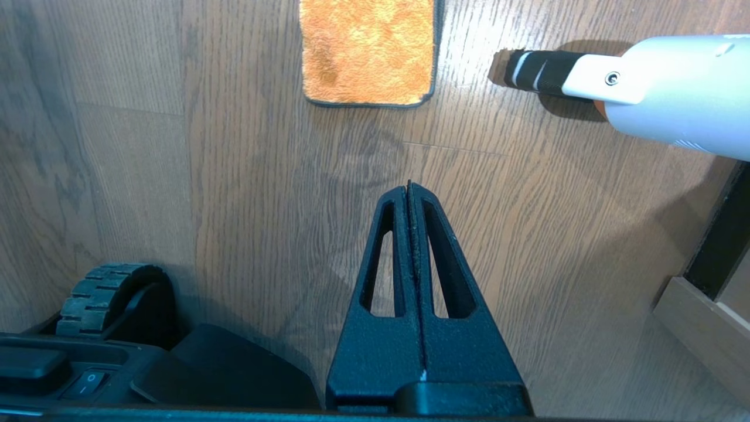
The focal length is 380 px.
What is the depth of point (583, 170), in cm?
43.4
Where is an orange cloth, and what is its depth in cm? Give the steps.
Pixel: (368, 59)
Endpoints: (303, 52), (433, 52)
Size in pixels = 433 - 303 = 130 px
Physical size ~ 13.5 cm
Depth = focal length * physical size / size in pixels = 380 * 13.5 / 130 = 39.5 cm
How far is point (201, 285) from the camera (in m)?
0.52
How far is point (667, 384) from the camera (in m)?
0.54
